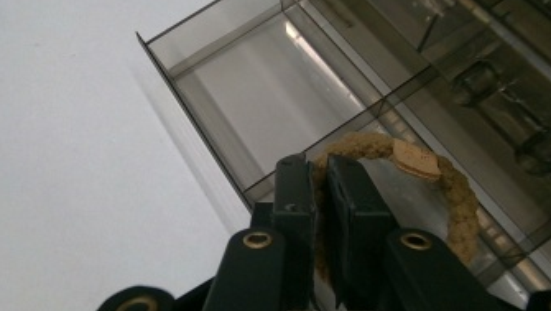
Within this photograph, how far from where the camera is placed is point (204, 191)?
5.97 inches

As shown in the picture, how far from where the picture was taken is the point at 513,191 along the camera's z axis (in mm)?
139

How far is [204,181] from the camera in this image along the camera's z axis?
0.15m

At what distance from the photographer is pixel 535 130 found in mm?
95

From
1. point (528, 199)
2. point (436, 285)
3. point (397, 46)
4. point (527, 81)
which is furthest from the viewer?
point (397, 46)

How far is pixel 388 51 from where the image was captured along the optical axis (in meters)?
0.17

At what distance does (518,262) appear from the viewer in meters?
0.13

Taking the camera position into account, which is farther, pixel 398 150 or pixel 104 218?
pixel 104 218

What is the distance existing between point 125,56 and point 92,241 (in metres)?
0.09

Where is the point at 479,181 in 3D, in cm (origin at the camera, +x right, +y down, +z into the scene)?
(8.2, 1.1, 14.2)

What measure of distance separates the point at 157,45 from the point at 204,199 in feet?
0.28

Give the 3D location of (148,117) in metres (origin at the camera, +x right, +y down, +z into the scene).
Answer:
(-0.059, -0.018, 0.166)

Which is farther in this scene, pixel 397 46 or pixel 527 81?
pixel 397 46

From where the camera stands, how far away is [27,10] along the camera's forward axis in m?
0.20

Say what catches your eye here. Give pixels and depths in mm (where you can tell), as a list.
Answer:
- tan braided bracelet [425, 175]
- open drawer [260, 99]: 165 mm

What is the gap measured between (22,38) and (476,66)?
214 millimetres

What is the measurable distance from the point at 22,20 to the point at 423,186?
221mm

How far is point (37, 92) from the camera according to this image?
0.18 meters
